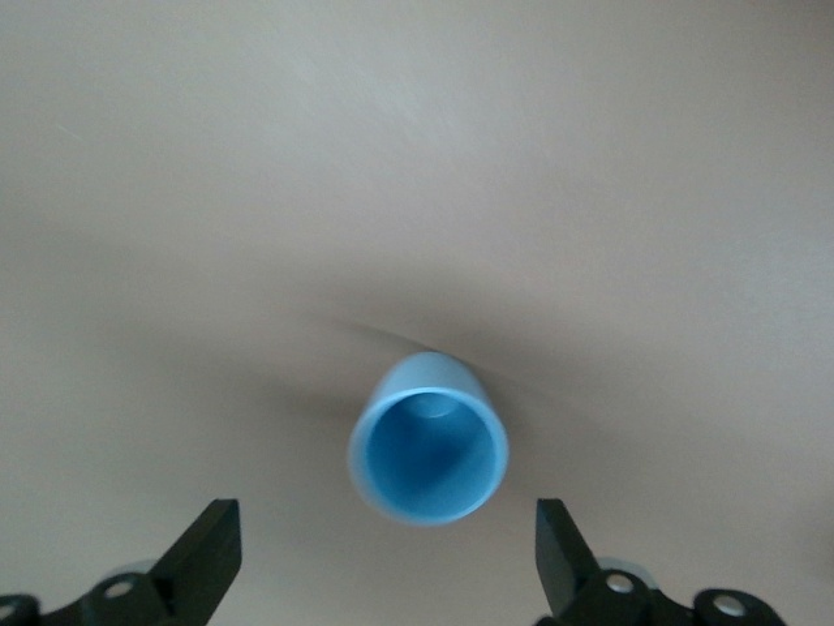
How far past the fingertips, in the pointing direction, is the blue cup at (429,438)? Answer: ~154 mm.
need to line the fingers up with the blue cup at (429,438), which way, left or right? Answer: Right.
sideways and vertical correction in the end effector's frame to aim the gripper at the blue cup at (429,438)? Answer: Right: 15 mm, down: 27 mm.
